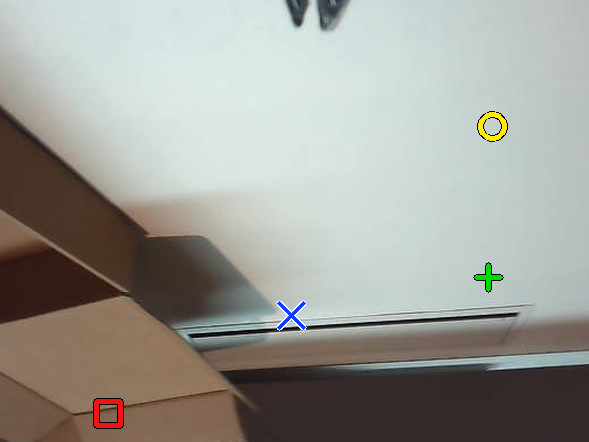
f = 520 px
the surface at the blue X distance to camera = 584 millimeters
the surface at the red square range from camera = 570 millimeters
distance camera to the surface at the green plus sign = 526 millimeters
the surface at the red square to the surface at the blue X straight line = 230 millimeters
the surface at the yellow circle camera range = 349 millimeters
